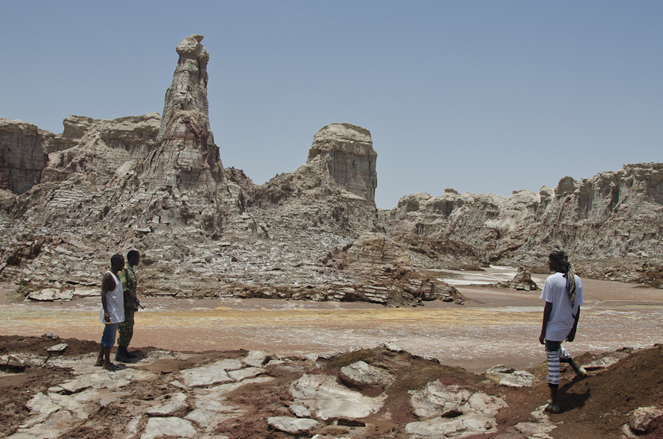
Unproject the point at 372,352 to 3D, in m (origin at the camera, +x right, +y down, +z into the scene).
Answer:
(0.55, 1.81, 6.86)

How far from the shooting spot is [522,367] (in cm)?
791

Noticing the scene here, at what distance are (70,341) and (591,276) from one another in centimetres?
4488

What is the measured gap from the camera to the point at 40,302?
14885 mm

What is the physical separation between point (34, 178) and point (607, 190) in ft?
189

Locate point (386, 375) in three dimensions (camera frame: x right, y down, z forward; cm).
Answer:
(67, 192, 620)

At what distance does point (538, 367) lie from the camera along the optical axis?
6.42 meters

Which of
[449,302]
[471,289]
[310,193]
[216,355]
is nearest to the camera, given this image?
[216,355]

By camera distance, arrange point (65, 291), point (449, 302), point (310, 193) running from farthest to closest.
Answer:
point (310, 193) > point (449, 302) > point (65, 291)

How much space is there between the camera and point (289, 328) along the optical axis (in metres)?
11.7

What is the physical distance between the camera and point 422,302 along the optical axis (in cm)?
1914

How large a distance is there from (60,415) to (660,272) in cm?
4126

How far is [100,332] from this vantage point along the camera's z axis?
10.1m

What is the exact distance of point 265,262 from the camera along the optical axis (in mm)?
23463

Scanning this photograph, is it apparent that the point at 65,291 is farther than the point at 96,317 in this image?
Yes

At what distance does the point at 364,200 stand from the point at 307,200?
725 centimetres

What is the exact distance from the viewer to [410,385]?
5.78 meters

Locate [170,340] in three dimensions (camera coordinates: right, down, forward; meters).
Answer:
(-3.06, 2.29, 9.41)

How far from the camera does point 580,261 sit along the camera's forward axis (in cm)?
5260

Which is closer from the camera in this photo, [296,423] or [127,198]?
[296,423]

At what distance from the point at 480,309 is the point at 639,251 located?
40398 millimetres

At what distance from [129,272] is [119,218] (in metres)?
20.7

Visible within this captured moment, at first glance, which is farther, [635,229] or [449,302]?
[635,229]
